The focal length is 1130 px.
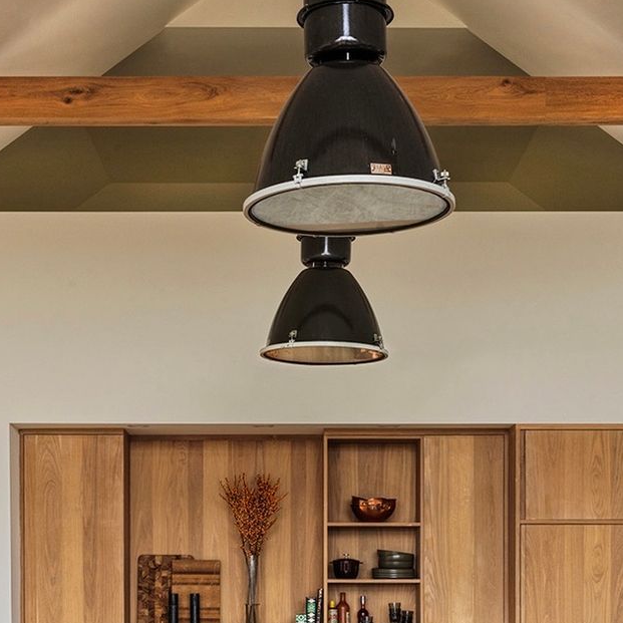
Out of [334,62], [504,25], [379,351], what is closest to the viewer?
[334,62]

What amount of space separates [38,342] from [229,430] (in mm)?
1071

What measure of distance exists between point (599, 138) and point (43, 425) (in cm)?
307

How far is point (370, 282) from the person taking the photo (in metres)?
5.61

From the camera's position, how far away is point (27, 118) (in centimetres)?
415

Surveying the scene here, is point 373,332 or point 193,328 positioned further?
point 193,328

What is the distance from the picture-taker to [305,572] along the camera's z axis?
242 inches

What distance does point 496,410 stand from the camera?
5551 mm

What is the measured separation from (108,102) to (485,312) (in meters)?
2.28

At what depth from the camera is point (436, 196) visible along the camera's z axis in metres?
1.92

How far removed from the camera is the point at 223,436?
6158 millimetres

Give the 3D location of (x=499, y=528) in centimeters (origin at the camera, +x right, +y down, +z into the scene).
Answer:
(96, 111, 581)

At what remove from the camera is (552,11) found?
14.9 feet

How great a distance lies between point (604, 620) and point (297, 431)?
5.86 ft

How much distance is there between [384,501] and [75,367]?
1.71m

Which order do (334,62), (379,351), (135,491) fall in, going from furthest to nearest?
(135,491)
(379,351)
(334,62)

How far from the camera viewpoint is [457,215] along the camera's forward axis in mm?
5651

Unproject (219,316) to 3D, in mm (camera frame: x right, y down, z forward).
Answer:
(-454, 25, 5574)

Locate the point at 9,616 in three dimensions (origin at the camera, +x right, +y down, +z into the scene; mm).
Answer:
(-1455, 1470, 5469)

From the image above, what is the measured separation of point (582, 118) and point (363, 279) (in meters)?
1.71

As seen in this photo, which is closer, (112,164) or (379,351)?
(379,351)

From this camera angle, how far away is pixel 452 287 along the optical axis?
560cm

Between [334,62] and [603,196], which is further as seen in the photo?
[603,196]
